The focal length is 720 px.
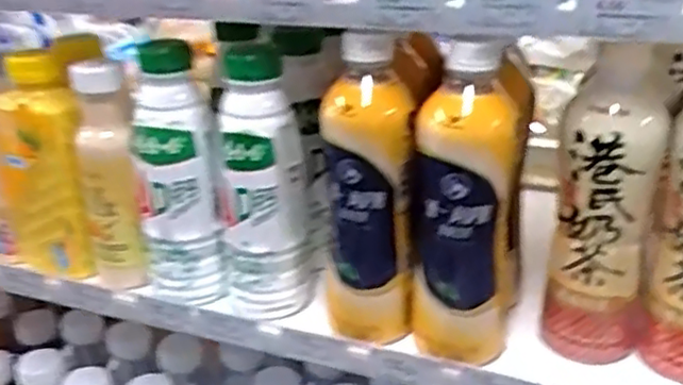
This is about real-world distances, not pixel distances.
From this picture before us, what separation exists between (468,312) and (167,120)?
9.59 inches

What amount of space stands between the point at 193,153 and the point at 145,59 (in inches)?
2.88

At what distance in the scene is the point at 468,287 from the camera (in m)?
0.467

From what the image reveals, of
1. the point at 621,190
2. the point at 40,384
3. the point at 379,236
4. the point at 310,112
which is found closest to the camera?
the point at 621,190

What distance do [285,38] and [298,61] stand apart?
43 millimetres

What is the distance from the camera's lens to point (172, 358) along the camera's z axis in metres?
0.669

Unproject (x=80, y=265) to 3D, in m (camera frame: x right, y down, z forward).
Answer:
(-0.219, 0.061, 0.606)

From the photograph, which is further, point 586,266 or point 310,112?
point 310,112

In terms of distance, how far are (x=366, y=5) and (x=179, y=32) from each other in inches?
6.02

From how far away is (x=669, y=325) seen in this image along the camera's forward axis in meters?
0.467

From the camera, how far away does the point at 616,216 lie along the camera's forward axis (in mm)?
445

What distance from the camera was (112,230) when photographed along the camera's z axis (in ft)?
1.884

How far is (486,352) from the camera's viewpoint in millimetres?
490

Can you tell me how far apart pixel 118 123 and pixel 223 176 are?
3.58 inches

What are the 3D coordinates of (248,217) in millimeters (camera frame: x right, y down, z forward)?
(-66, 18, 512)

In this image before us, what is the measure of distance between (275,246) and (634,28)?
0.907 ft

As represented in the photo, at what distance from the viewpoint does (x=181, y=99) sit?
513 mm

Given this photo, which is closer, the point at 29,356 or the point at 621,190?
the point at 621,190

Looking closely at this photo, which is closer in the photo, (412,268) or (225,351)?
(412,268)

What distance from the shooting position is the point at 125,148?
20.86 inches

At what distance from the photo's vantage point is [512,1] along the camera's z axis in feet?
1.292

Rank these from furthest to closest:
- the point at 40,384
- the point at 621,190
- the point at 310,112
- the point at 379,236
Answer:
the point at 40,384, the point at 310,112, the point at 379,236, the point at 621,190

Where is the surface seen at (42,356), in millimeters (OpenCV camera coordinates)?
(-287, 158, 693)
